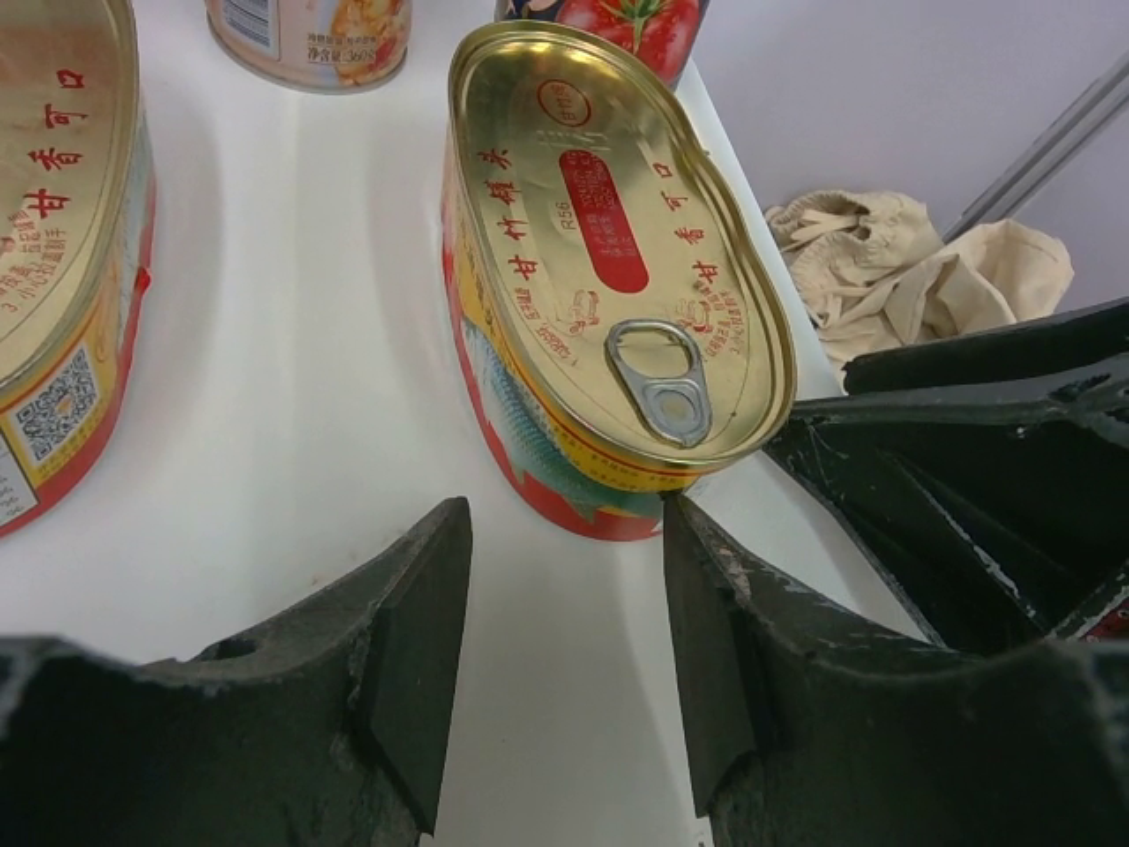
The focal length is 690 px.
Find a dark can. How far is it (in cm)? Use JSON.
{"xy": [657, 30], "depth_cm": 22.1}
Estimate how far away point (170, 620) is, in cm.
12.9
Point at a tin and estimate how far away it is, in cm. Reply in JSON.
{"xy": [621, 327], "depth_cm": 15.0}
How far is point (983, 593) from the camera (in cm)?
14.4
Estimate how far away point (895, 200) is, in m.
0.647
